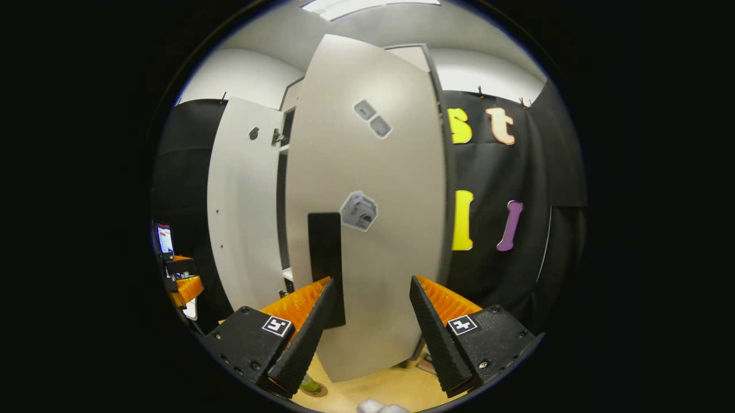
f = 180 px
So how far is pixel (x=486, y=176) from pixel (x=428, y=225)? Measure in mm.
632 millimetres
So how far is pixel (x=480, y=247) from pixel (x=260, y=292)? Measure in mm.
922 millimetres
So how far is pixel (x=254, y=162) from pixel (x=416, y=235)? Measure in mm.
451 millimetres
Tell me how far into the scene pixel (x=254, y=162) sits, measured from the camera. Measure in mm.
366 millimetres
